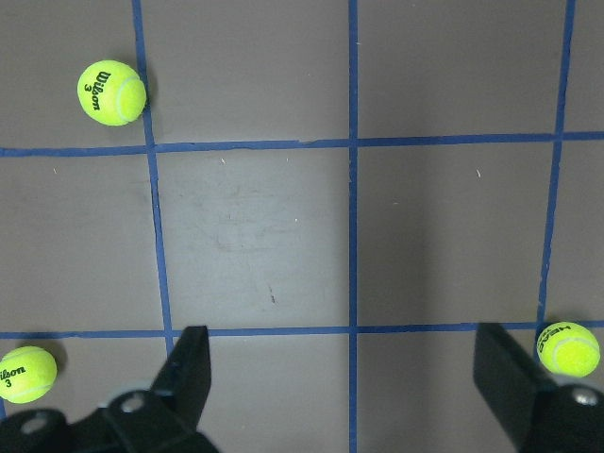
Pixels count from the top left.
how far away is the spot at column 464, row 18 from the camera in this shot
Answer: ~488mm
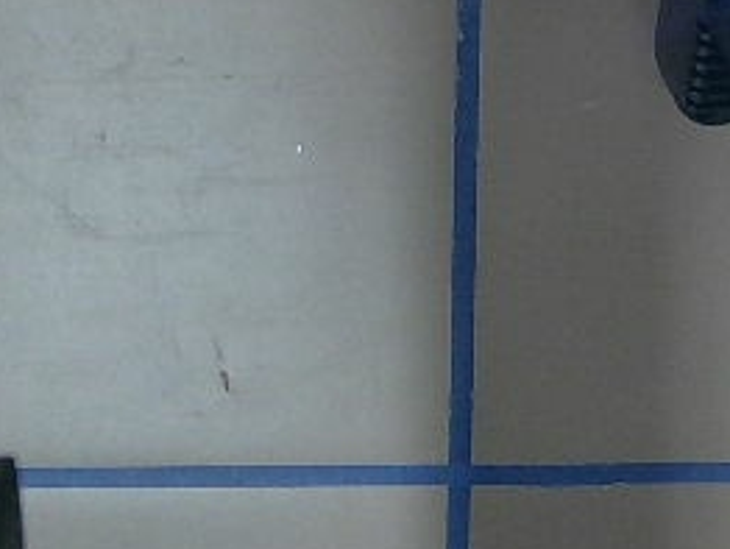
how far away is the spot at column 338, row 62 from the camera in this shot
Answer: ~525mm
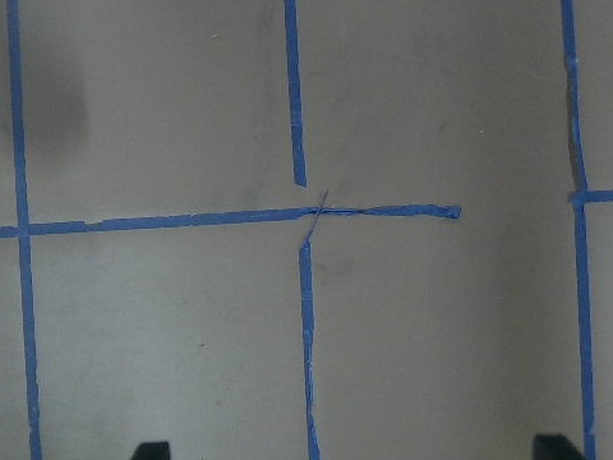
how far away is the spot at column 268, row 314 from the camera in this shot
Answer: ~518mm
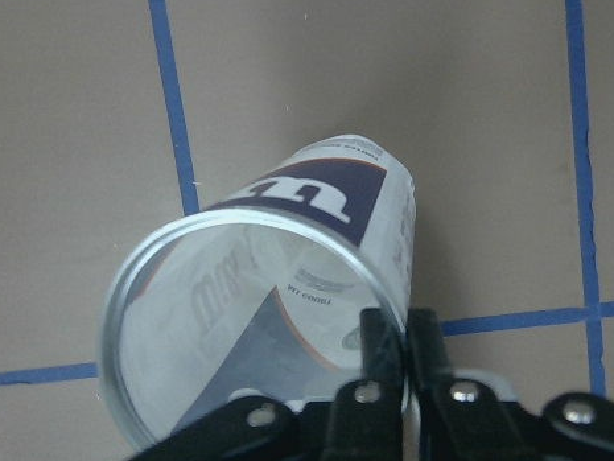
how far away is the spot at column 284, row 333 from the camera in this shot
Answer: ~236mm
